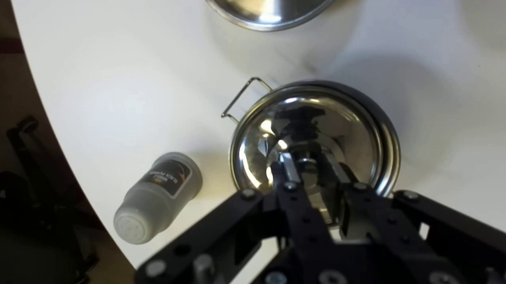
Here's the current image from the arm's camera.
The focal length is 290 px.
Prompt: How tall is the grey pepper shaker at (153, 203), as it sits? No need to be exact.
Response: 8 cm

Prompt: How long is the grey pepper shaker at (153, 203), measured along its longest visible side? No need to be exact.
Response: 8 cm

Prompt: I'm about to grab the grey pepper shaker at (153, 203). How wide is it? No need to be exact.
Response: 4 cm

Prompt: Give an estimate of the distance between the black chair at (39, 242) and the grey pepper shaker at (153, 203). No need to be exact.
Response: 82 cm

